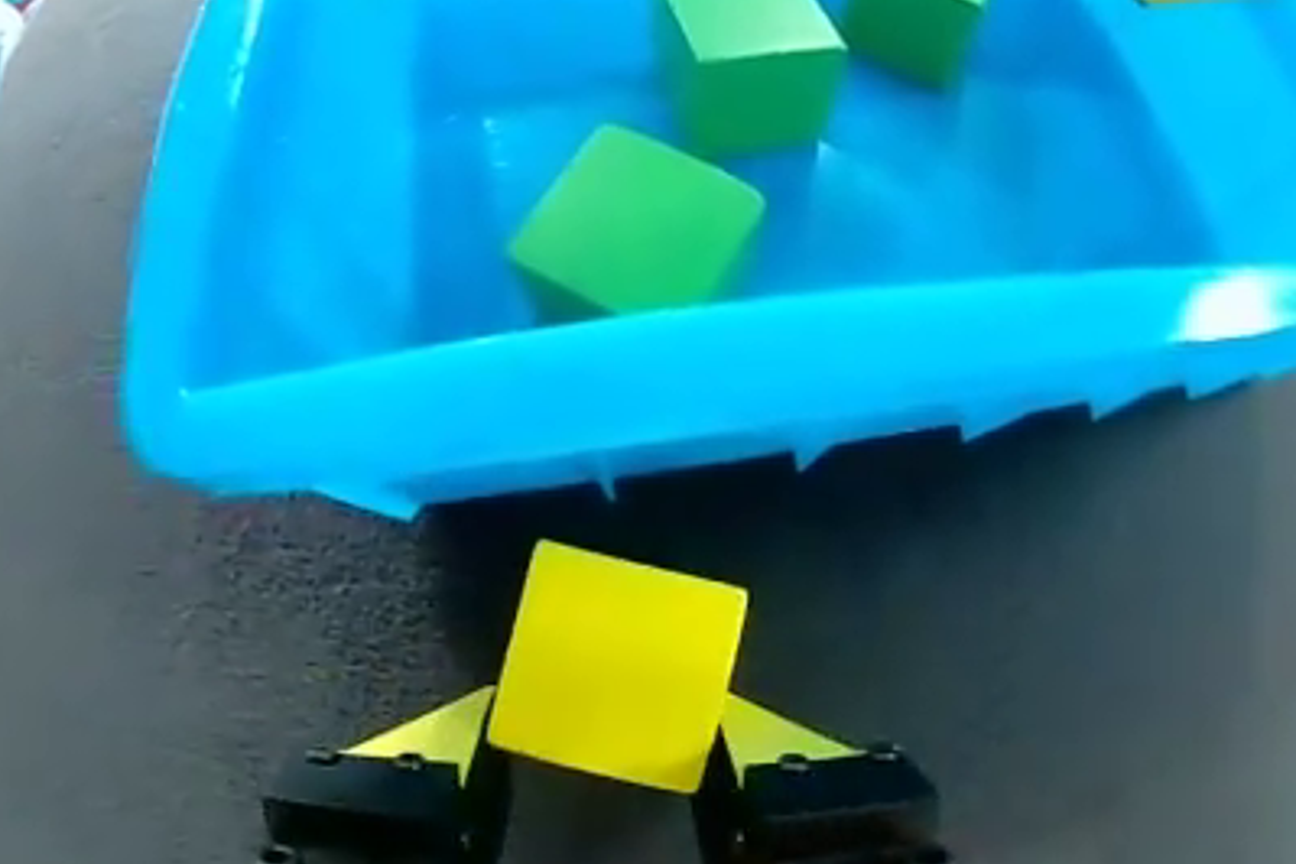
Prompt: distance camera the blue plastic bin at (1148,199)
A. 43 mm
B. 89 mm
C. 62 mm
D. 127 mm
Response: D

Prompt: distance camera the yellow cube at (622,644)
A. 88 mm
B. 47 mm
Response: A

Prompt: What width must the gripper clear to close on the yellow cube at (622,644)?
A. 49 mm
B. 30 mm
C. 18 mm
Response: B

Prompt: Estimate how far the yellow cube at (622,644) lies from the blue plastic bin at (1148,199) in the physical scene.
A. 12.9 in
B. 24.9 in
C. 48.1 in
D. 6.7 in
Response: D

